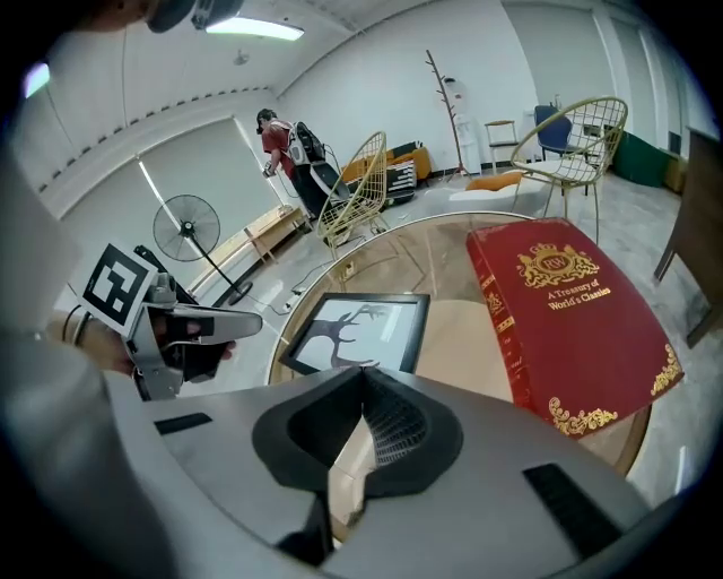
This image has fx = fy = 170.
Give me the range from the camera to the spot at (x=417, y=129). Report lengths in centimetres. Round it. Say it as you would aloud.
two hundred five centimetres
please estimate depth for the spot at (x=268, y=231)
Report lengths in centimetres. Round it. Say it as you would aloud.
two hundred nine centimetres
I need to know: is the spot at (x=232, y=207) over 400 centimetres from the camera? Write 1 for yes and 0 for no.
0
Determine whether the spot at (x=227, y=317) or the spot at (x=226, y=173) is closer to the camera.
the spot at (x=227, y=317)
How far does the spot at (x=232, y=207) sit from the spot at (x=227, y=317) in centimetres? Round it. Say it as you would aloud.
three hundred eighteen centimetres
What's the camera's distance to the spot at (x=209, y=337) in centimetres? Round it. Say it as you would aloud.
fourteen centimetres
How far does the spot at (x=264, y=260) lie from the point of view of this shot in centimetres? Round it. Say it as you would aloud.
two hundred fifty-eight centimetres
